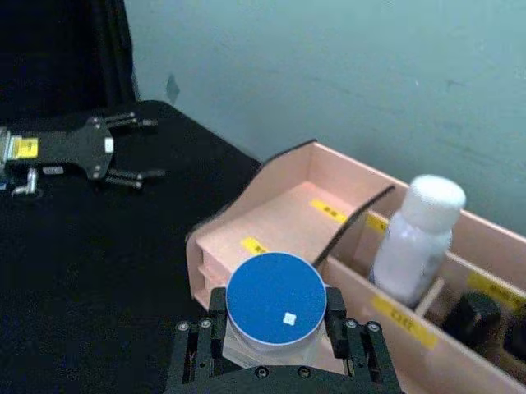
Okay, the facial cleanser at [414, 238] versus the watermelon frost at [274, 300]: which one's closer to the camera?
Going with the watermelon frost.
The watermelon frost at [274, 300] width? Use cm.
The watermelon frost at [274, 300]: about 4.5 cm.
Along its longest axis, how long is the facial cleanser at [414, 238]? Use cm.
close to 9.9 cm
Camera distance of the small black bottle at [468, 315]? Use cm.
It's roughly 22.7 cm from the lens.
